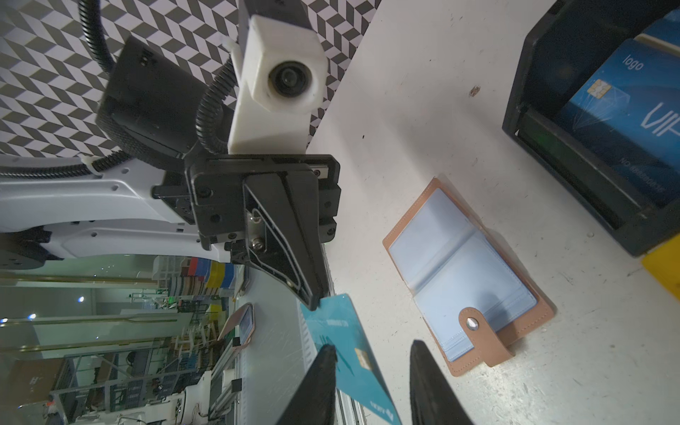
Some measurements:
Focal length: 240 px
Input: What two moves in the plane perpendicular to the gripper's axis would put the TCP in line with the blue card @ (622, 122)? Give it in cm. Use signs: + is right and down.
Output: [+16.2, -7.3]
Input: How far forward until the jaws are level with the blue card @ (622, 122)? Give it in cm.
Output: 9.7
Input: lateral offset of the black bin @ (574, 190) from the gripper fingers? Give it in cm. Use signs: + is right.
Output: +13.1
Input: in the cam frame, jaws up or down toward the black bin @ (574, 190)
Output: up
